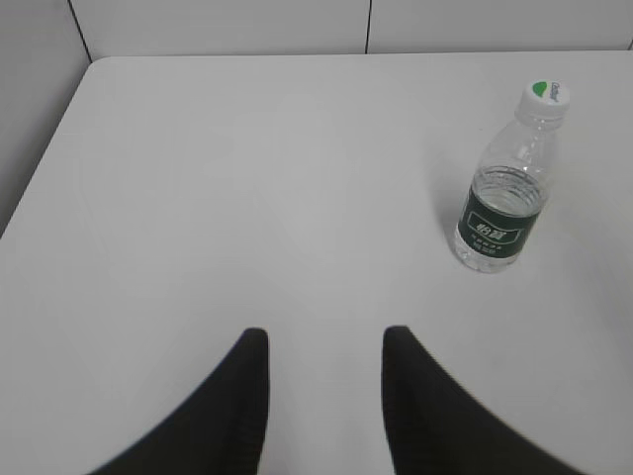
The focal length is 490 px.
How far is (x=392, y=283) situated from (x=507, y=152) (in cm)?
14.3

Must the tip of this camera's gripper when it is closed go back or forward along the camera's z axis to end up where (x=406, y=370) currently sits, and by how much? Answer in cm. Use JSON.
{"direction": "back", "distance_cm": 2.5}

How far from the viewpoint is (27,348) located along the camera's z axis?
390 mm

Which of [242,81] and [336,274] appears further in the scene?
[242,81]

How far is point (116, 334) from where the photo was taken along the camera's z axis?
397 mm

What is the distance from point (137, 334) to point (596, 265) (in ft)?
1.300

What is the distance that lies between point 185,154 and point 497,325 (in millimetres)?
370

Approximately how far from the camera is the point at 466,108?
60.0 cm

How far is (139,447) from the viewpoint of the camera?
7.3 centimetres

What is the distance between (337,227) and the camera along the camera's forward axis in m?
0.470

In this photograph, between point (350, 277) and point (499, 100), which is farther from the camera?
point (499, 100)

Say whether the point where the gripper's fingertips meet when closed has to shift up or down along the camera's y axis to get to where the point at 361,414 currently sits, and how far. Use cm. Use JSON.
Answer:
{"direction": "down", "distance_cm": 10.2}

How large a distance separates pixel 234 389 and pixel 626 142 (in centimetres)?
59.6

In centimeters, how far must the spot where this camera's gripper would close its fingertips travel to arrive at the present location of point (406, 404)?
3.0

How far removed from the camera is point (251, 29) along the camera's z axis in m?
0.687

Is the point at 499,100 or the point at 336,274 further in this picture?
the point at 499,100

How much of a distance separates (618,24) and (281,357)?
0.656 metres

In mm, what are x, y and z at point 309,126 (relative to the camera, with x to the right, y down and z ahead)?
(-9, -114, 584)

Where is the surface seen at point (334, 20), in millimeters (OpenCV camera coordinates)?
(25, -279, 678)

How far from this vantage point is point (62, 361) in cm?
38.2

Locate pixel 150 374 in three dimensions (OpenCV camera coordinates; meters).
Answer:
(-0.126, 0.117, 0.373)

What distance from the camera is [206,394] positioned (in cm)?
8.8

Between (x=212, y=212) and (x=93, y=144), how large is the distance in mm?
189

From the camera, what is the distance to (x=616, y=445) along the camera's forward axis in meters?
0.330

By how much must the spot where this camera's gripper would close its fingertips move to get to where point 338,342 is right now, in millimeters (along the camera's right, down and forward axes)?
(15, 61, 267)
